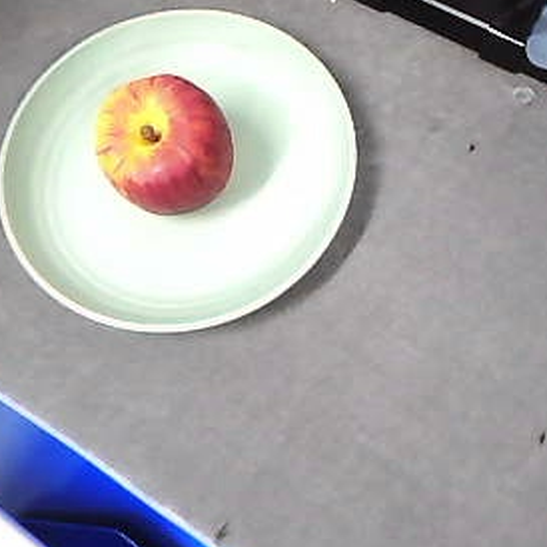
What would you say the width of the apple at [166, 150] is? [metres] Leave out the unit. 0.069
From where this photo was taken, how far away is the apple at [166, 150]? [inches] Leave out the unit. 17.5
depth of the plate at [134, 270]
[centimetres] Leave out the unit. 48.8
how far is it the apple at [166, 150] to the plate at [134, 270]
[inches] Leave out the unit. 3.1
